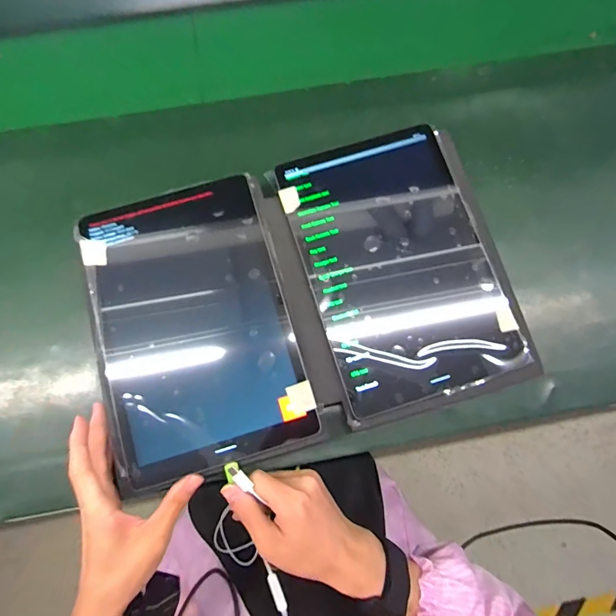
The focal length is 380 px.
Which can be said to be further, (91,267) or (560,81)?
(560,81)

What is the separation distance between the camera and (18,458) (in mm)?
357

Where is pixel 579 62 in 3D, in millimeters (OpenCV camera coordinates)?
(308, -278, 435)

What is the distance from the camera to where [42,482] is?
0.360 m

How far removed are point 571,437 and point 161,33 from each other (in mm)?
1281

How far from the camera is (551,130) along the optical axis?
0.432 metres

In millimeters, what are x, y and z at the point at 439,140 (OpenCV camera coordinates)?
(134, -171, 392)

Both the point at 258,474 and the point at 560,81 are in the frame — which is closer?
the point at 258,474

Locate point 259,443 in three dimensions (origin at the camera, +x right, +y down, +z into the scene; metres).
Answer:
(-0.042, 0.116, 0.328)

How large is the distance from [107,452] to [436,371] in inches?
11.42

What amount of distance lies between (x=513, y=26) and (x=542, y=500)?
3.408 feet

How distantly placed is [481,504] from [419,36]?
3.326 ft

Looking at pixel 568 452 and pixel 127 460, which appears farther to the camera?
pixel 568 452

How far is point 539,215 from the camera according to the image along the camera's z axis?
1.367 feet

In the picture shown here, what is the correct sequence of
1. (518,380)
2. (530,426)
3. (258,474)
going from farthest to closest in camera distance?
1. (530,426)
2. (518,380)
3. (258,474)

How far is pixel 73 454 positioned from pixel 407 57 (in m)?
0.565

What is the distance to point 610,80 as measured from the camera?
0.435m

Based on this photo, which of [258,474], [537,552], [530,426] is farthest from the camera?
[530,426]

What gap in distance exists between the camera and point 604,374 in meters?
0.364

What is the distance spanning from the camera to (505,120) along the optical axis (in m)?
0.427

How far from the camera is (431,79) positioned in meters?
0.431

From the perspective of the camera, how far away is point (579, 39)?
45.6 centimetres

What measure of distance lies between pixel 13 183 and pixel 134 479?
0.334 m
